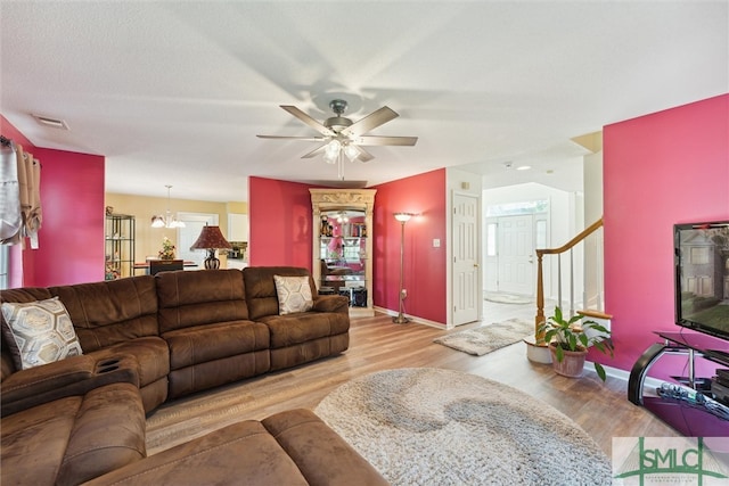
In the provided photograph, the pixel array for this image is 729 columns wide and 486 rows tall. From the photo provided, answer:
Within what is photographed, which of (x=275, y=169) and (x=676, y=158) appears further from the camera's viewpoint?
(x=275, y=169)

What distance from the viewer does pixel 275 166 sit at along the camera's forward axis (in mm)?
4301

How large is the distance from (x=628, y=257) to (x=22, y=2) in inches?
173

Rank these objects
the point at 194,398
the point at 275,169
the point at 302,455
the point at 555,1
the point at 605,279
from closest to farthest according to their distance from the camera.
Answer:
the point at 302,455
the point at 555,1
the point at 194,398
the point at 605,279
the point at 275,169

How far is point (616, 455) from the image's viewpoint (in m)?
1.75

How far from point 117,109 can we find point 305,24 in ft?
6.61

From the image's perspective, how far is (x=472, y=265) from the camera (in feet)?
15.6

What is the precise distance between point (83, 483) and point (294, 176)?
442 cm

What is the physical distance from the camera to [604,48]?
1697 millimetres

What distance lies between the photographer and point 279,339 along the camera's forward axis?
112 inches

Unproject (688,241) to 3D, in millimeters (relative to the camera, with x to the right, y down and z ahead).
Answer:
(2411, -8, 2207)

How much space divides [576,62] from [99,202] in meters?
5.18

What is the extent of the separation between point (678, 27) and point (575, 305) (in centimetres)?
512

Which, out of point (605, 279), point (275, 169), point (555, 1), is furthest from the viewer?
point (275, 169)

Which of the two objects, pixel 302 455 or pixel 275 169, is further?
pixel 275 169

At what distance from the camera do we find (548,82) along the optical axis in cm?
207

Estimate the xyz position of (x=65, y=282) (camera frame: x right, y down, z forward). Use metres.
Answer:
(-3.61, 0.48, 3.58)

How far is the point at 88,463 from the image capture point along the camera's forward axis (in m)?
1.04

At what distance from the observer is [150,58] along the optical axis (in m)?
1.80

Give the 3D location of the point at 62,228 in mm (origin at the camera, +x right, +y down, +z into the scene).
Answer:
(-3650, -179, 3580)

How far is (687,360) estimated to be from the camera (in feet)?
7.82

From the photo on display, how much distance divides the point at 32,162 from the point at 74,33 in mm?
1806
